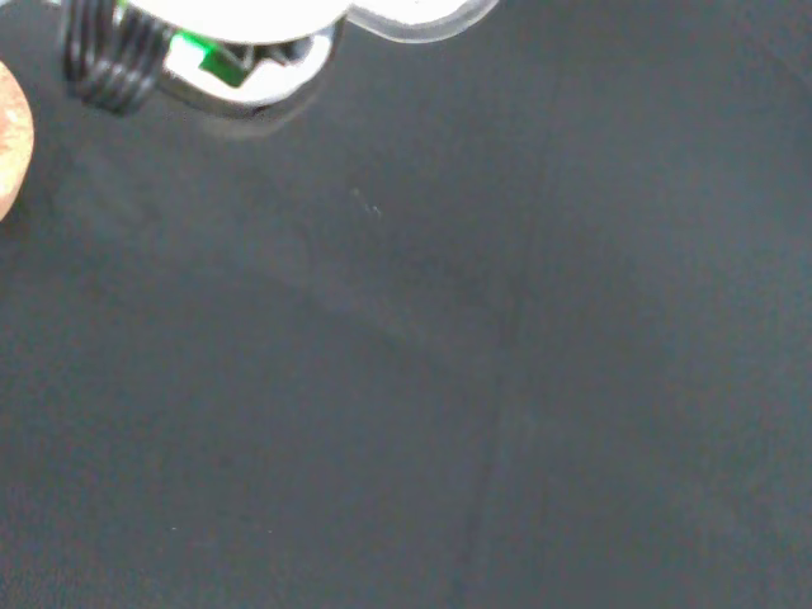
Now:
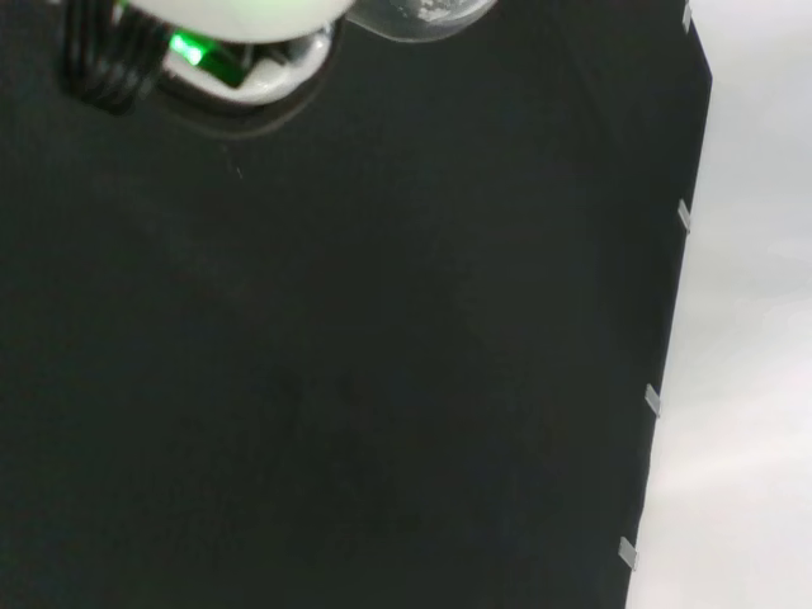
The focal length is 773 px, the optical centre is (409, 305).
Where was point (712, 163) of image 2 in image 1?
out of view
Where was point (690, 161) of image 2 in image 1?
out of view
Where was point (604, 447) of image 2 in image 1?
out of view
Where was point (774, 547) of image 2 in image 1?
out of view
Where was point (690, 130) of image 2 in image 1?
out of view
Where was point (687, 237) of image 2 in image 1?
out of view
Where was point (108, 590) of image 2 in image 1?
out of view
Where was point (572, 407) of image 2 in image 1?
out of view
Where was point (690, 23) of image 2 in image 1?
out of view
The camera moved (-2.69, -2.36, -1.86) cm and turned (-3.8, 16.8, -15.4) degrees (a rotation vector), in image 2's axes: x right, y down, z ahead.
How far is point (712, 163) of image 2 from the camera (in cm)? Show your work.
In image 1: out of view, so can't triangulate
Estimated depth ≈ 100.2 cm
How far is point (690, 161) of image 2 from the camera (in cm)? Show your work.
In image 1: out of view, so can't triangulate
Estimated depth ≈ 100.3 cm
